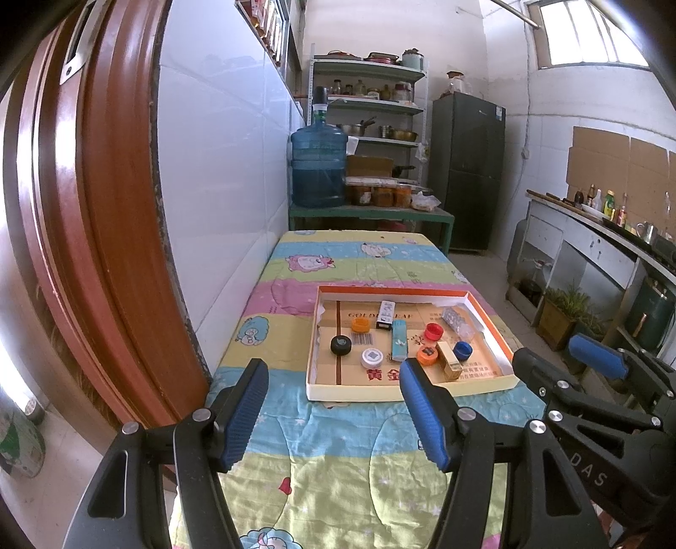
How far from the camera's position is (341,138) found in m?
1.01

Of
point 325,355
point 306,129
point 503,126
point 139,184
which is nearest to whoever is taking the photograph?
point 139,184

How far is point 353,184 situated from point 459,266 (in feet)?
4.17

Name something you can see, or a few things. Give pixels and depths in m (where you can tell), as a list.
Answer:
- dark fridge (467, 169): 1.819 m
- shallow cardboard tray (380, 390): 0.278 m
- clear blister pack (455, 319)
- white tiled wall (220, 190): 0.332 m
- black-and-white box (385, 314): 0.426 m
- light-blue box (399, 340): 0.368 m

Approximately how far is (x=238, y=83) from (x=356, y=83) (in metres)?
2.23

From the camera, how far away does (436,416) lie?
0.07 m

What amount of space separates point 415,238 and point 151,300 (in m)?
0.81

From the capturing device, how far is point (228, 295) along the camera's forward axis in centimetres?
38.5

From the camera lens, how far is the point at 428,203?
46.17 inches

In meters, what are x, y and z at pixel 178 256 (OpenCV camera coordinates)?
(-0.165, -0.041, 0.236)

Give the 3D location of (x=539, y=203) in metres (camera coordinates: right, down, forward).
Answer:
(1.192, -0.531, 1.093)

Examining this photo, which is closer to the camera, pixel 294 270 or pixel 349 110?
pixel 294 270

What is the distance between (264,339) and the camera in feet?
1.27

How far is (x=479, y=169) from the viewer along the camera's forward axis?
71.49 inches

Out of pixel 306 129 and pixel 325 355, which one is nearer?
pixel 325 355

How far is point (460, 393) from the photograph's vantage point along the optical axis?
0.950ft

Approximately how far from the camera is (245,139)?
0.41 meters

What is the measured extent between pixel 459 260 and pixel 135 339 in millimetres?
2280
